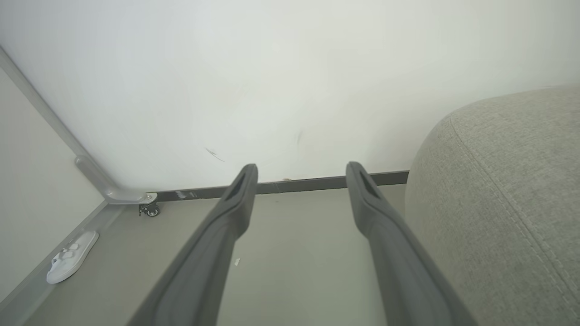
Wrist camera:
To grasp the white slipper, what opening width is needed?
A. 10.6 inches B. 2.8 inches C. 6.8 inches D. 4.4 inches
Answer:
B. 2.8 inches
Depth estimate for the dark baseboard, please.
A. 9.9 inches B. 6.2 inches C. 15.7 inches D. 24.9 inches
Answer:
D. 24.9 inches
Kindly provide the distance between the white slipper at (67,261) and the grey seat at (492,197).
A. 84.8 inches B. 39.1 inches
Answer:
B. 39.1 inches
